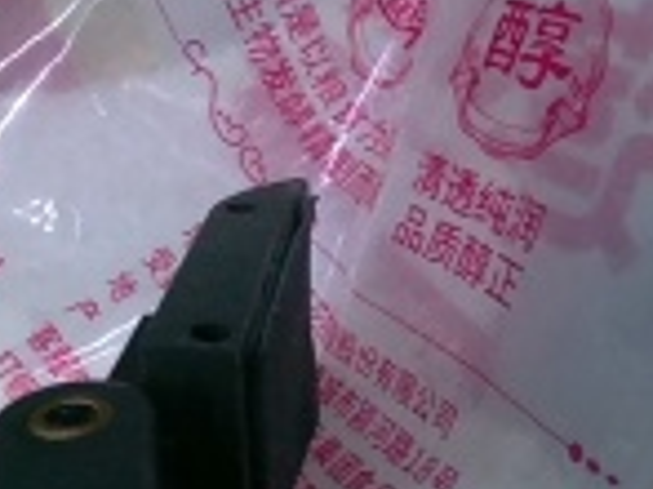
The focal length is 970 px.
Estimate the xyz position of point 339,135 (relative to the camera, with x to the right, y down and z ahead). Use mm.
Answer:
(2, -13, 118)

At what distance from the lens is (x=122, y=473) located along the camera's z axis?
0.216 ft

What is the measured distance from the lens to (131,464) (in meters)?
0.066

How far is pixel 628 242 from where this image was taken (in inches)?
3.09

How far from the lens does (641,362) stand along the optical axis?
7.7cm

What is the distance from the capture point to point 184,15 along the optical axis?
0.128 meters

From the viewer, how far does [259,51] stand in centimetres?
12.4

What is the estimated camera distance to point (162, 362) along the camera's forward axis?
2.97 inches

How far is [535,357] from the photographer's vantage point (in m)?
0.084

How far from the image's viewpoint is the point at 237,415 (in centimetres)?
7.4
